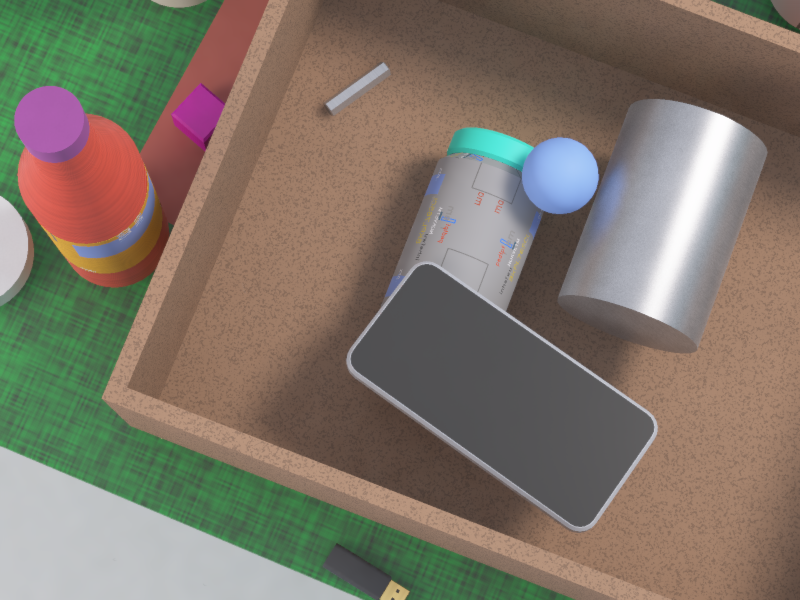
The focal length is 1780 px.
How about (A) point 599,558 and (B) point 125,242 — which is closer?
(B) point 125,242

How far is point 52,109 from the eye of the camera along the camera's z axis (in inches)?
30.30

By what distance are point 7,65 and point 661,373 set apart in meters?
0.408

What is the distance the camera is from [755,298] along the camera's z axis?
99.8 centimetres

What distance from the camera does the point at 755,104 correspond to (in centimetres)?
99.3

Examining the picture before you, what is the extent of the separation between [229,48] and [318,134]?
0.073 meters

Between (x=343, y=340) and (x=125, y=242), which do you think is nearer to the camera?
(x=125, y=242)

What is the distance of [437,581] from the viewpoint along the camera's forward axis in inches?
38.09

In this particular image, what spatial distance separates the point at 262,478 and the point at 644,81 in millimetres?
313

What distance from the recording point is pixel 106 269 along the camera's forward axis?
3.086ft

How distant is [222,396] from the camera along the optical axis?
0.979 meters

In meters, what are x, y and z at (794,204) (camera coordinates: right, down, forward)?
(0.224, -0.054, 1.009)

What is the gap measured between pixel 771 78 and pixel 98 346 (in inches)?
15.50

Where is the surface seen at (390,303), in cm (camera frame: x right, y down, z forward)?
(-0.5, 0.2, 91.7)

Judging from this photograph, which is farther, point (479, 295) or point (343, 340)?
point (343, 340)

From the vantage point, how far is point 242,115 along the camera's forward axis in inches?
35.11

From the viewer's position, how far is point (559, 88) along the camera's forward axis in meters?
1.017
